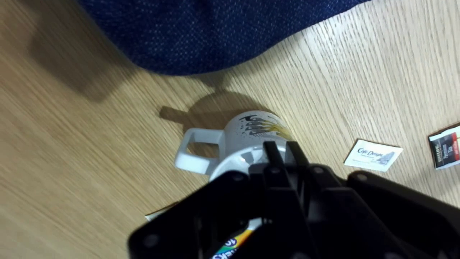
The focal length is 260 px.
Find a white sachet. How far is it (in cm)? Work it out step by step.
Pixel: (373, 155)
Opposite edges: (349, 151), (395, 161)
Size in pixels = sqrt((395 - 349)^2 + (161 - 151)^2) = 47 px
Real size: about 5.9 cm
Distance from the camera = focal length * real size / size in pixels = 260 * 5.9 / 47 = 32.6 cm
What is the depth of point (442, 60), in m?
0.26
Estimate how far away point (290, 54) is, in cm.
25.7
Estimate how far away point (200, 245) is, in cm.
9.3
